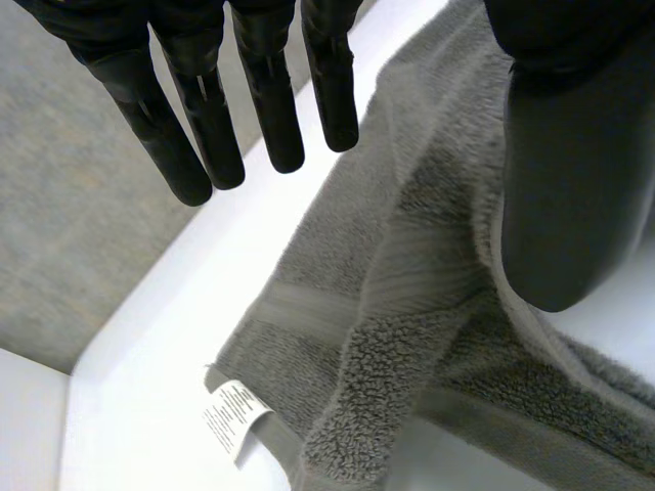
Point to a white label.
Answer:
(232, 413)

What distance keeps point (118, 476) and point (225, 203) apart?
1.153 feet

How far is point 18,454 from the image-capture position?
435 mm

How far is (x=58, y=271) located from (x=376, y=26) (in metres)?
0.59

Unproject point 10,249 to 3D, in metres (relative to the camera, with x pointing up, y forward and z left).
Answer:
(0.000, 0.537, 0.429)

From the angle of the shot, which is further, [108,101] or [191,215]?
[191,215]

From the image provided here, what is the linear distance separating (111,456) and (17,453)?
140 millimetres

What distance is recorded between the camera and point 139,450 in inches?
14.07

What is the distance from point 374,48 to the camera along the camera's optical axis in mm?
556

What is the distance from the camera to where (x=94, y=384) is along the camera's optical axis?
1.691 ft

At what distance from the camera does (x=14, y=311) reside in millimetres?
559

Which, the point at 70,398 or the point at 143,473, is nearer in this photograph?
the point at 143,473

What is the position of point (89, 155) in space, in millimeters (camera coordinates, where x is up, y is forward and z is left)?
(128, 550, 330)

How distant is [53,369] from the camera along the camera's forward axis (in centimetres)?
58.8

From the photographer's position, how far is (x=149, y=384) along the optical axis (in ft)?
1.36

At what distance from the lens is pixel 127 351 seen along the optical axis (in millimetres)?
507

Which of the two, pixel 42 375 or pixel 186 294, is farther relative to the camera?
pixel 42 375

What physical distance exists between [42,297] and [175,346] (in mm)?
288
